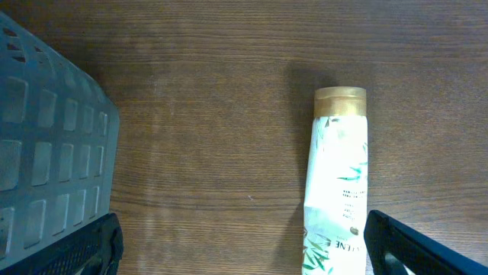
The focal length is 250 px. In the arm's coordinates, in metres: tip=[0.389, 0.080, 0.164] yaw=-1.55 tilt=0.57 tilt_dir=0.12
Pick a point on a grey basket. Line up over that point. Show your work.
Grey basket: at (59, 114)
Going straight down, the gripper lands at: (253, 187)
Offset right in the picture ≈ -0.131 m
Offset up in the picture ≈ 0.057 m
Picture right, in the arm's axes = (cos(yaw), sin(yaw)) = (cos(-1.55), sin(-1.55)) = (0.021, -1.000)
Picture up, in the arm's axes = (-sin(yaw), cos(yaw)) = (1.000, 0.021)
Move = offset right · picture right + offset up · picture up = -0.131 · (0.021, -1.000) + 0.057 · (1.000, 0.021) = (0.054, 0.132) m
Goal = tip + move = (0.389, 0.080) + (0.054, 0.132) = (0.443, 0.212) m
Length of the move = √(0.054² + 0.132²) = 0.143 m
Lined up already (within 0.02 m)? 0.143 ≥ 0.02, so no
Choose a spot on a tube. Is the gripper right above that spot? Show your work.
Tube: at (336, 191)
Going straight down, the gripper lands at: (253, 187)
Offset right in the picture ≈ 0.081 m
Offset up in the picture ≈ -0.002 m
Picture right, in the arm's axes = (cos(yaw), sin(yaw)) = (cos(-1.55), sin(-1.55)) = (0.021, -1.000)
Picture up, in the arm's axes = (-sin(yaw), cos(yaw)) = (1.000, 0.021)
Move = offset right · picture right + offset up · picture up = 0.081 · (0.021, -1.000) + (-0.002) · (1.000, 0.021) = (0.000, -0.081) m
Goal = tip + move = (0.389, 0.080) + (0.000, -0.081) = (0.389, -0.001) m
Length of the move = √(0.000² + (-0.081)²) = 0.081 m
Lined up (within 0.02 m)? 0.081 ≥ 0.02, so no
